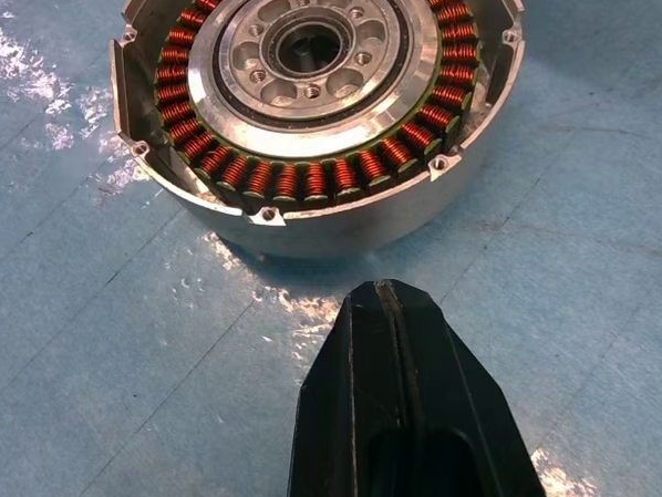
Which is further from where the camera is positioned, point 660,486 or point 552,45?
point 552,45

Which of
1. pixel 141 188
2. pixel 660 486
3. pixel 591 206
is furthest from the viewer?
pixel 141 188

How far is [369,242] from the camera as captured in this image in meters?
0.099

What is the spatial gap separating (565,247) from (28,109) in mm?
178

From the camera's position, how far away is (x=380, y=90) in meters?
0.099

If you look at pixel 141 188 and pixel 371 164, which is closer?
pixel 371 164

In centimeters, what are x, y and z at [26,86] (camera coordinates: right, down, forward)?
(-11.0, -5.8, 15.6)

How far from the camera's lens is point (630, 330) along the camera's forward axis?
0.331ft

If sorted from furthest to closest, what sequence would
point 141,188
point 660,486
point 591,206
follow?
1. point 141,188
2. point 591,206
3. point 660,486

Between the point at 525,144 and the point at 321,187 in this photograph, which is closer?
the point at 321,187

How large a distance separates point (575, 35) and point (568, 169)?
4.6 centimetres

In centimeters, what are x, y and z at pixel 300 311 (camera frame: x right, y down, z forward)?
(-0.8, 1.6, 11.4)

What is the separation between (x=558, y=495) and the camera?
93 mm

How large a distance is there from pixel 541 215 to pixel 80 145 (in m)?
0.143

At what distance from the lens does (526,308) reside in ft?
0.349

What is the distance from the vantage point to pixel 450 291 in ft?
0.362

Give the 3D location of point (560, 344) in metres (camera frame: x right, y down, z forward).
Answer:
(0.054, 0.023, 0.102)

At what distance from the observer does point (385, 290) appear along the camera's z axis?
8.9 cm

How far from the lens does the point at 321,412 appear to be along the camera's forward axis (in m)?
0.062

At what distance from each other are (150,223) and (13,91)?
0.083 meters

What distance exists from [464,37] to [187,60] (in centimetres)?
6.9

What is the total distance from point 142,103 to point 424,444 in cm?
10.0

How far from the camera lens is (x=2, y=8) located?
172mm
